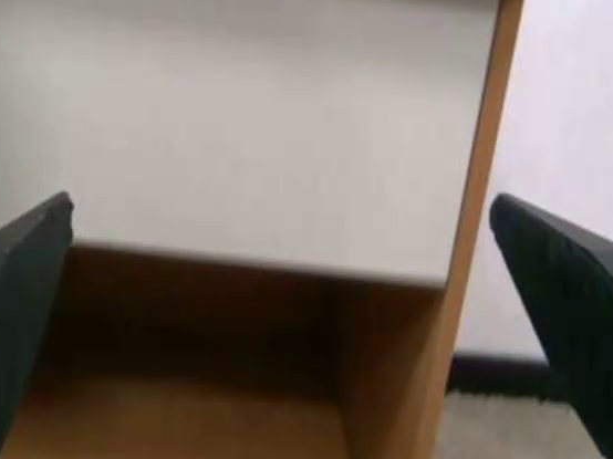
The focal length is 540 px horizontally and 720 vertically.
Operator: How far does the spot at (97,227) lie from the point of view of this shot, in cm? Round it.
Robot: Around 32 cm
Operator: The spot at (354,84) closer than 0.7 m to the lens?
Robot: Yes
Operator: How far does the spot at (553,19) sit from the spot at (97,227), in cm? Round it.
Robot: Around 57 cm
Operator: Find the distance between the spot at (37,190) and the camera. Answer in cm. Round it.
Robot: Around 30 cm
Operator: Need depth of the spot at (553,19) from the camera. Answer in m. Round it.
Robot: Around 0.67 m
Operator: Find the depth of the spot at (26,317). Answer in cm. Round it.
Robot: Around 10 cm
